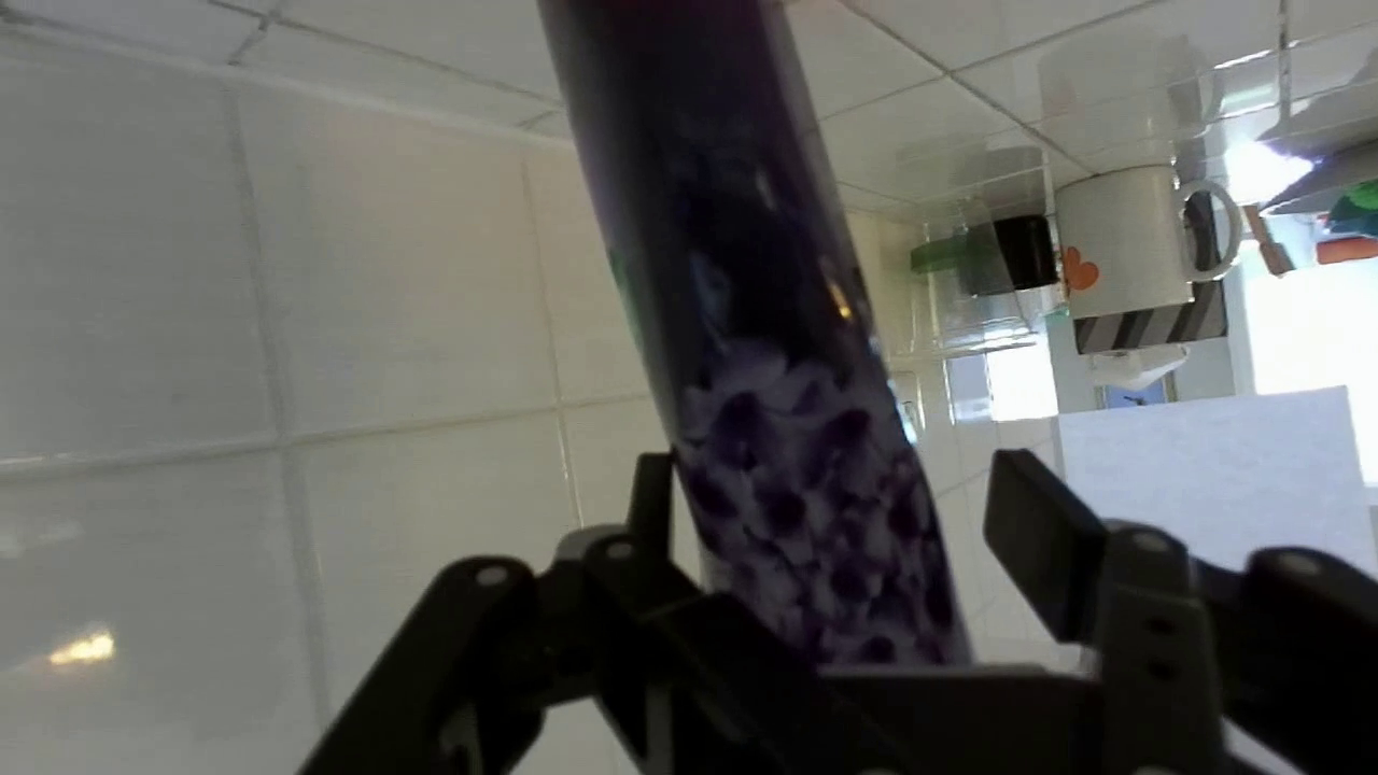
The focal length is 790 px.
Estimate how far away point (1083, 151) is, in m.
0.49
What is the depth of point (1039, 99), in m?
0.38
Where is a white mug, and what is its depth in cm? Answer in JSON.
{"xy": [1126, 238], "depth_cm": 56.7}
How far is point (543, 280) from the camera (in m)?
0.33
